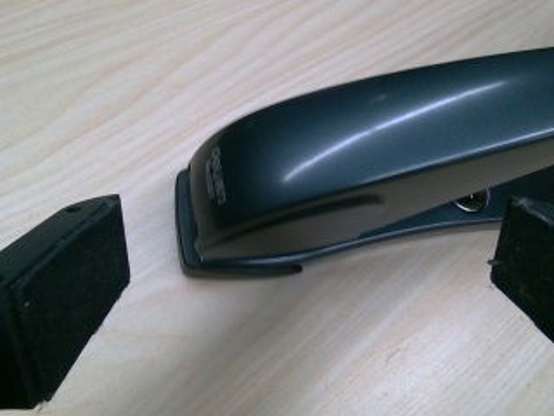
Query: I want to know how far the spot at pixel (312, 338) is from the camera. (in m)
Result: Estimated at 0.159m.
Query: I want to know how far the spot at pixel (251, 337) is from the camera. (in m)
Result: Estimated at 0.156m.
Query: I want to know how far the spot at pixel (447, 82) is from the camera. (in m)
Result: Estimated at 0.103m.
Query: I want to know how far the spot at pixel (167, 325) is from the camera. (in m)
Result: Estimated at 0.154m.
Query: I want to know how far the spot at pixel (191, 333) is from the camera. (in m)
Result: Estimated at 0.154m.
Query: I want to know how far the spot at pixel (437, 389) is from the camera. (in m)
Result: Estimated at 0.158m.
